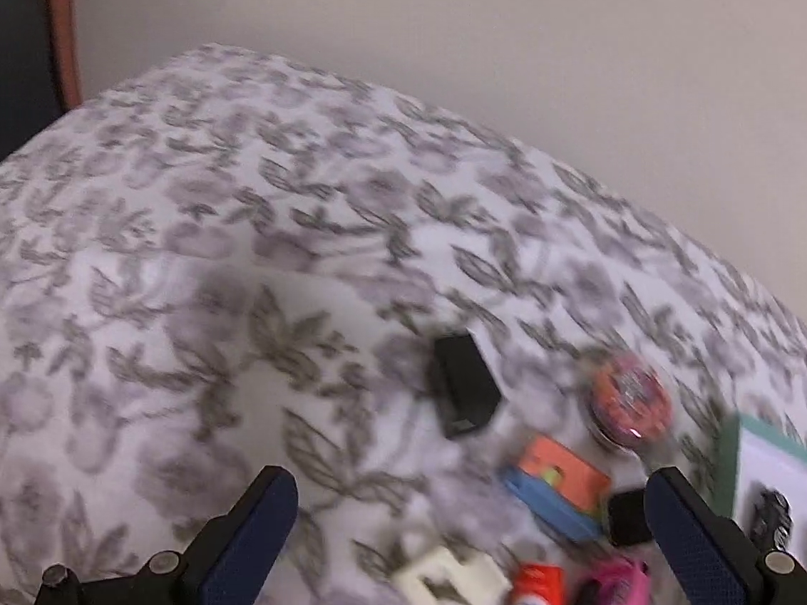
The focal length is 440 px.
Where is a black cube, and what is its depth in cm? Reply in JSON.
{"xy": [465, 385], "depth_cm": 24.3}
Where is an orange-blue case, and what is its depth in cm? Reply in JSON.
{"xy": [557, 487], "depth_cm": 24.5}
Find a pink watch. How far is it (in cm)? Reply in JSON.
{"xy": [607, 601], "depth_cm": 20.4}
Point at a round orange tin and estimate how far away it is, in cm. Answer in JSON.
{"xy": [629, 401], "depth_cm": 28.1}
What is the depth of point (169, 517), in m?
0.19
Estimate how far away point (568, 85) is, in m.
0.42
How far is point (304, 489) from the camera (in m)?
0.23
